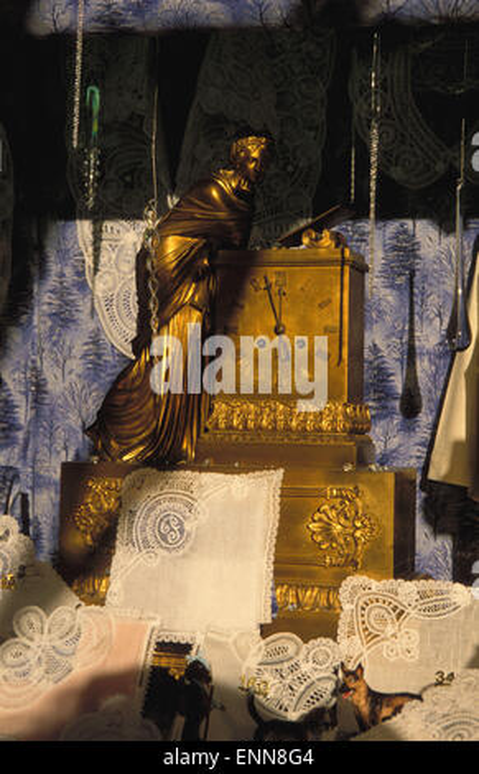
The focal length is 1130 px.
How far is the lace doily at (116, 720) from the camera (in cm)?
312.5
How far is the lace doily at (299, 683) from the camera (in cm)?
332.2
